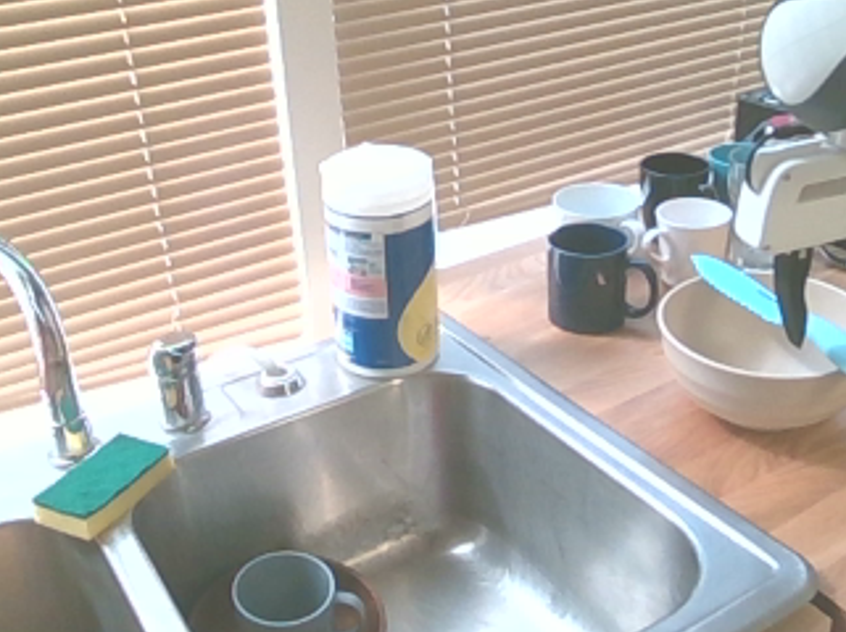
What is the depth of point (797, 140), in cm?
76.5
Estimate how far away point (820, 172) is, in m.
0.76
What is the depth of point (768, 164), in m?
0.76
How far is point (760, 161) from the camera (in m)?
0.76
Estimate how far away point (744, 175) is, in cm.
76.2
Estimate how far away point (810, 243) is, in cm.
78.9
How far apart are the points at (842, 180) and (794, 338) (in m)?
0.14
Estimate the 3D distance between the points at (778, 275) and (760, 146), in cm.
12.0
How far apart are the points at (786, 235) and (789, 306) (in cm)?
7.6
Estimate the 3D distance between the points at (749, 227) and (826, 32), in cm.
20.5
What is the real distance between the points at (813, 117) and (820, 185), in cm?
15.4
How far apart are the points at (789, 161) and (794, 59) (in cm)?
14.5
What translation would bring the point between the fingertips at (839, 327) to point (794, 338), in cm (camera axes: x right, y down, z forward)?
-4.5, 0.6, -2.2
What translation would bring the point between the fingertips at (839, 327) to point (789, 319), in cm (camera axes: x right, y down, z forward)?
-5.0, -0.9, -2.5
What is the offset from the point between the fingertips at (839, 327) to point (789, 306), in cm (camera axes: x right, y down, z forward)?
-5.3, -2.0, -3.3
